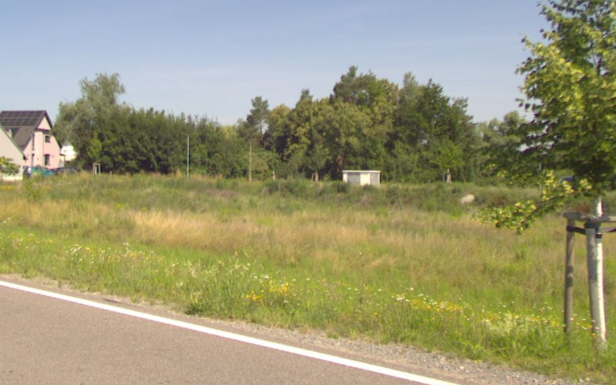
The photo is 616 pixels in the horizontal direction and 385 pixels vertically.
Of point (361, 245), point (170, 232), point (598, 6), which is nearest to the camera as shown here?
point (598, 6)

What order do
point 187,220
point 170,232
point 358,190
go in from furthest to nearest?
point 358,190
point 187,220
point 170,232

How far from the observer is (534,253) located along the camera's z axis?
84.4 ft

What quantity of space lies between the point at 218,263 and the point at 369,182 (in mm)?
48409

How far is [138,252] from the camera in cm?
2800

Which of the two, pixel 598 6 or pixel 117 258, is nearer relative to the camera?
pixel 598 6

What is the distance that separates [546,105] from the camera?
6.61 meters

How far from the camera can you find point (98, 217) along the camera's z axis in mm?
37194

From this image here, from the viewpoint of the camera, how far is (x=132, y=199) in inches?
1870

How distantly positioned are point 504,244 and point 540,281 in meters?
11.2

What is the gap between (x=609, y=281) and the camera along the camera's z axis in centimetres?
2148

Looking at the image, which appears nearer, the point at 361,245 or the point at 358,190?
the point at 361,245

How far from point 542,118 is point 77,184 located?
53555 millimetres

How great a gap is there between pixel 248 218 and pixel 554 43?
3674 centimetres

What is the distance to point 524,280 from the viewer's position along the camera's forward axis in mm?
21915

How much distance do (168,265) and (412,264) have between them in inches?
343

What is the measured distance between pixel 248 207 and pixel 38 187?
1802cm

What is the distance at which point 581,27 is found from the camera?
6.95 m

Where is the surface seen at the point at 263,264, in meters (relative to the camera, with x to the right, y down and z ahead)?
(-1.73, 2.65, 25.23)

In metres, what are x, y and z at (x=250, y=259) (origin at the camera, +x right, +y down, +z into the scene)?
(-2.37, 2.60, 26.65)

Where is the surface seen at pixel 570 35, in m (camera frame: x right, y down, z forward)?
(2.58, -1.54, 6.99)

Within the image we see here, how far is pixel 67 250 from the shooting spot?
92.1 ft

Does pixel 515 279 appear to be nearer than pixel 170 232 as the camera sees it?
Yes
